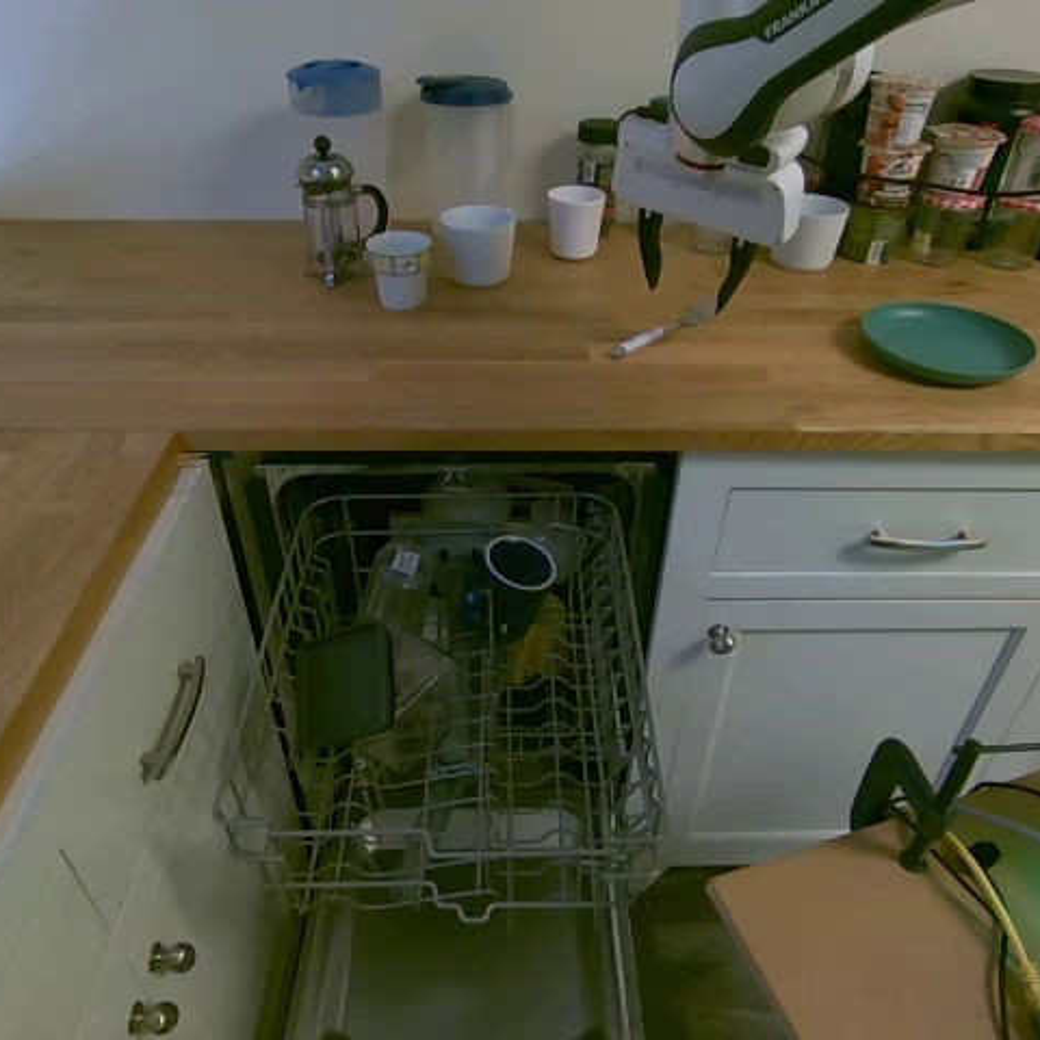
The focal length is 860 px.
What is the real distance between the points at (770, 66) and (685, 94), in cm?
7.2
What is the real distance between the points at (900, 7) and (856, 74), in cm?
15.8
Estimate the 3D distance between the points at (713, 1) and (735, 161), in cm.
13.5
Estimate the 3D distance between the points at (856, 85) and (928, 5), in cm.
16.5
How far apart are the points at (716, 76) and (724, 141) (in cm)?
4.9
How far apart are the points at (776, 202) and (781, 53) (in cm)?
21.0
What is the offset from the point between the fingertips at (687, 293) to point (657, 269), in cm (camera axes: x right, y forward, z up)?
-3.4, 0.3, 2.8
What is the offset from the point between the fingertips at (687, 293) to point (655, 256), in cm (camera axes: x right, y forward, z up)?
-3.9, -1.6, 3.7
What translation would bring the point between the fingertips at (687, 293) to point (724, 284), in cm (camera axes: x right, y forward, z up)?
2.7, -5.1, -0.4
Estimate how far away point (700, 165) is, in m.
0.830
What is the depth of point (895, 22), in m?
0.562
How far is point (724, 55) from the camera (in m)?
0.641
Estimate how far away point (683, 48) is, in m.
0.671
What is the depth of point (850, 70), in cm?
69.0
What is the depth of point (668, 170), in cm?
87.1
